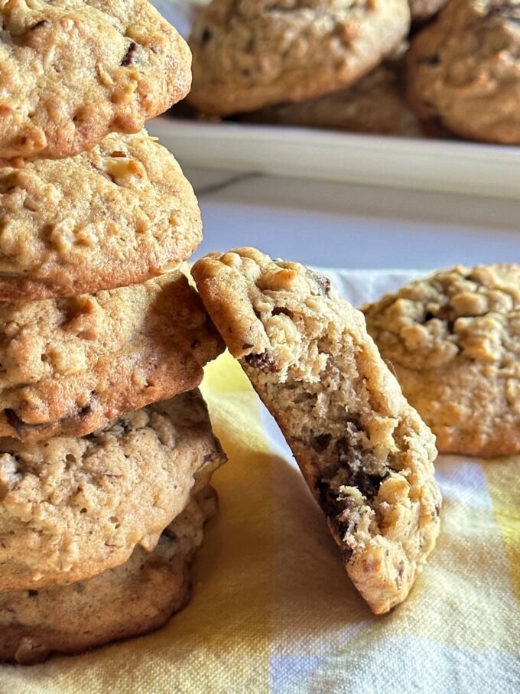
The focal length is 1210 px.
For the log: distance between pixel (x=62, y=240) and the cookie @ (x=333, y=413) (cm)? 5.9 cm
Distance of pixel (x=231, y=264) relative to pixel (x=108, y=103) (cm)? 3.8 cm
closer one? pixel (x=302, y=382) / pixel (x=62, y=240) pixel (x=62, y=240)
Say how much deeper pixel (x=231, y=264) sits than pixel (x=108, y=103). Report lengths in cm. 2.6 cm
